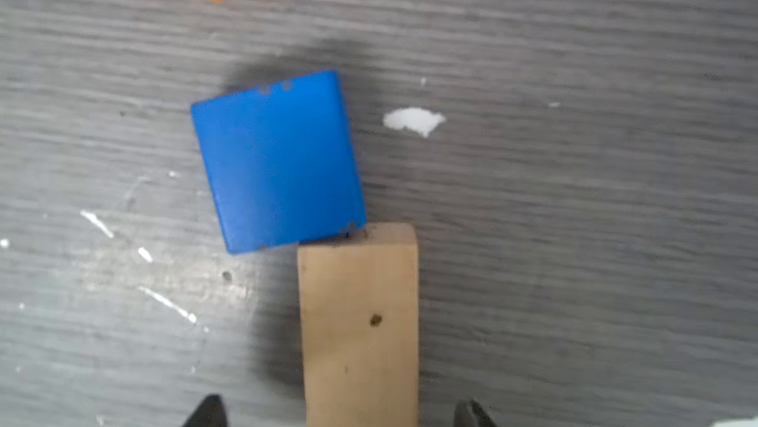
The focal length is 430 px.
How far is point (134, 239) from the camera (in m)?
0.106
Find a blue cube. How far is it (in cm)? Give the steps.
Position in the image: (275, 131)
Endpoints: (262, 87), (300, 241)
Size in pixels = √((300 − 262)² + (241 − 87)²) = 159 px
Physical size ≈ 2.9 cm
Depth = focal length × physical size / size in pixels = 430 × 2.9 / 159 = 7.8 cm
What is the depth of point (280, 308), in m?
0.107
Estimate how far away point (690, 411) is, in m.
0.105
